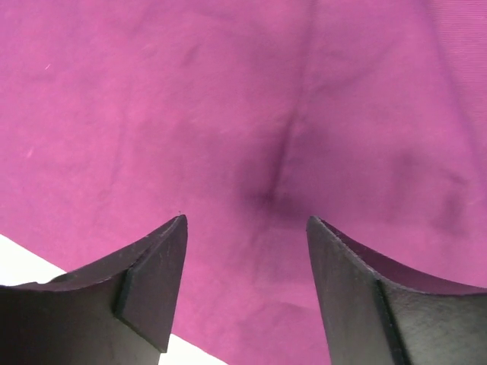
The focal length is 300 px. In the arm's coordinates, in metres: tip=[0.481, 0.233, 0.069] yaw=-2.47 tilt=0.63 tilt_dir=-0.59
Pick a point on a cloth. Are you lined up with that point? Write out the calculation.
Cloth: pixel (247, 117)
Spot straight below the gripper: (263, 194)
Offset right in the image ≈ -0.011 m
Offset up in the image ≈ 0.049 m
Image right, in the arm's axes = (cos(yaw), sin(yaw)) = (cos(-2.47), sin(-2.47)) = (-0.783, -0.622)
Image up, in the arm's axes = (-sin(yaw), cos(yaw)) = (0.622, -0.783)
Move = offset right × image right + offset up × image up = -0.011 × (-0.783, -0.622) + 0.049 × (0.622, -0.783) = (0.039, -0.032) m
New position = tip + move = (0.481, 0.233) + (0.039, -0.032) = (0.520, 0.201) m
Distance to move = √(0.039² + (-0.032)²) = 0.050 m
Lined up (within 0.02 m)? 0.050 ≥ 0.02, so no
